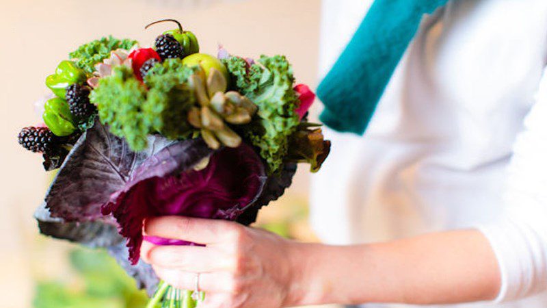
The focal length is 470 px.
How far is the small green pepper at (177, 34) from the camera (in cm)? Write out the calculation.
Opposite edges: (156, 20), (199, 52)
Real span ~ 5.6 cm
Span in the image = sqrt((199 - 156)**2 + (52 - 20)**2) = 54 px
Distance = focal length * real span / span in the image = 470 * 5.6 / 54 = 48.7 cm
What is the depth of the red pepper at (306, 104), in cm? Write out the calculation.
Opposite edges: (298, 84), (302, 119)
Real span ~ 3.8 cm
Span in the image = sqrt((302 - 298)**2 + (119 - 84)**2) = 35 px
Distance = focal length * real span / span in the image = 470 * 3.8 / 35 = 51.0 cm
